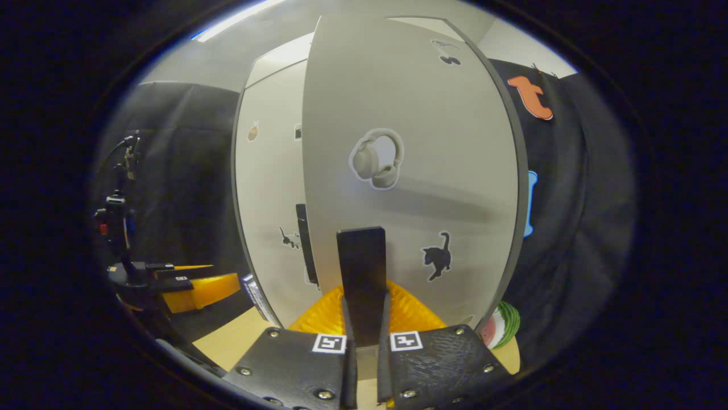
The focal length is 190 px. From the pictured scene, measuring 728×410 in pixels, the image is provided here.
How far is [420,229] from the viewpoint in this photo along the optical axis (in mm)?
142

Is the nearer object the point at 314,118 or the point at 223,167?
the point at 314,118

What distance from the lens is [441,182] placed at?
5.31 inches

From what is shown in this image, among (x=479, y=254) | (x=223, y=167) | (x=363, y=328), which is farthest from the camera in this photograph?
(x=223, y=167)

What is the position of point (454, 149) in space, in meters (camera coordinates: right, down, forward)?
(0.072, -0.055, 0.129)

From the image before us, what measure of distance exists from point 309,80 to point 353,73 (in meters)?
0.039

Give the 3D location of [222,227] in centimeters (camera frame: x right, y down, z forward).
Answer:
(-53.3, 7.4, 52.8)

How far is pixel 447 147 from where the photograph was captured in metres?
0.129

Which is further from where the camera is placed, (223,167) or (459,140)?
(223,167)

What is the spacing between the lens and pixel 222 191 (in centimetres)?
50.8

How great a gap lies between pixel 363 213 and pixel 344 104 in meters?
0.102

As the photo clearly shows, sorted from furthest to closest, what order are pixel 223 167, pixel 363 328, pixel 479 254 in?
pixel 223 167 > pixel 479 254 > pixel 363 328

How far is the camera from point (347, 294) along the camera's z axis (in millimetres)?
116

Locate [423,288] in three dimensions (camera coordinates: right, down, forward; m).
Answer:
(0.054, 0.085, 0.153)

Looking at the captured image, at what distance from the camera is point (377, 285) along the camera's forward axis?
11.9 centimetres

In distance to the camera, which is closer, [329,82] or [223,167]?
[329,82]

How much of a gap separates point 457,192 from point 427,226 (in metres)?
0.040

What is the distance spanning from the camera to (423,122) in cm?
12.7

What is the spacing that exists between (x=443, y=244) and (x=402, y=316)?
3.11 inches

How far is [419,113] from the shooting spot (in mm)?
125

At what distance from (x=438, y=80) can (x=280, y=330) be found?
0.232 meters

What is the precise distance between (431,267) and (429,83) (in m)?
0.186

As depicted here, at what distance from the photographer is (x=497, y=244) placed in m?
0.140
